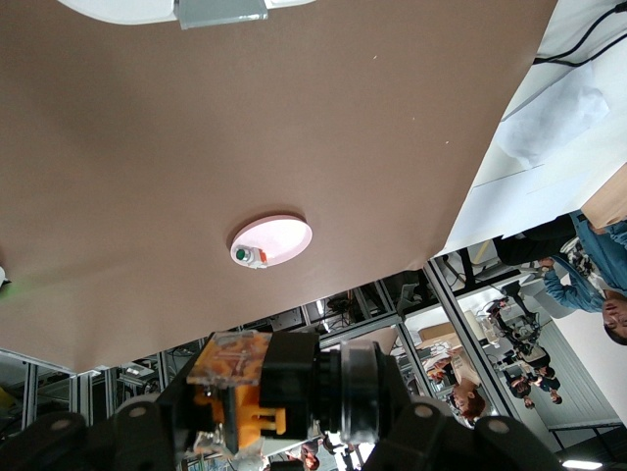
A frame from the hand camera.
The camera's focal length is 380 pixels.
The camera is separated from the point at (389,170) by 76.7 cm.
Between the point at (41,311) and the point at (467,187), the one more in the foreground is the point at (41,311).
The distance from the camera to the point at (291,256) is 89.3 cm.
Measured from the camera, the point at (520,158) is 88.9 cm away.
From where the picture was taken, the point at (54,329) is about 86.2 cm away.
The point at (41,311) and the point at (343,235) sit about 67.5 cm from each other.
